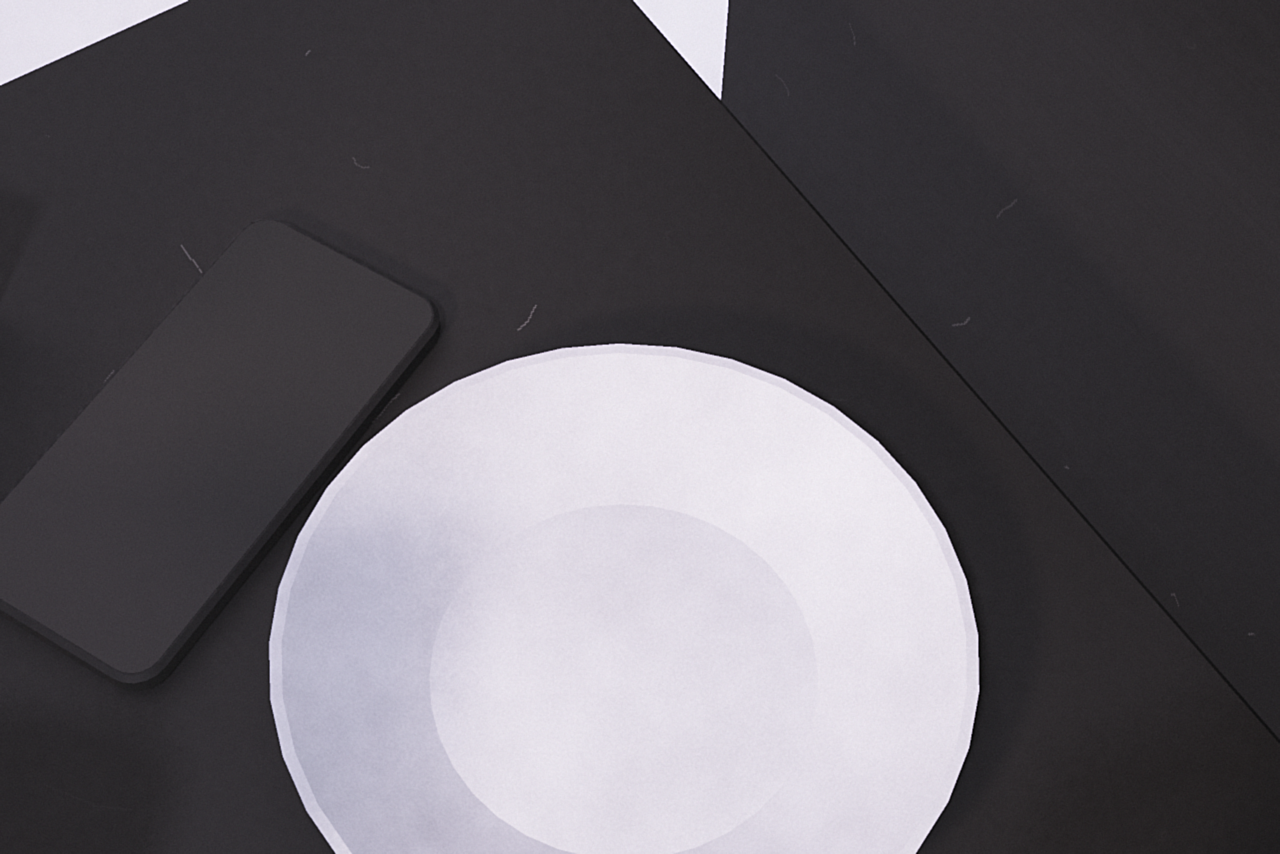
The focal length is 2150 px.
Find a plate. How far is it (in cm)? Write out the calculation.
Location: (623, 623)
Opposite edges: (277, 599), (969, 599)
Apparent size = 969 - 277 = 692 px
Real size: about 17.5 cm
Distance = focal length * real size / apparent size = 2150 * 17.5 / 692 = 54.4 cm
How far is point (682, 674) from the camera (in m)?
0.557
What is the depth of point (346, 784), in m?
0.524
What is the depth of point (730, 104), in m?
0.922
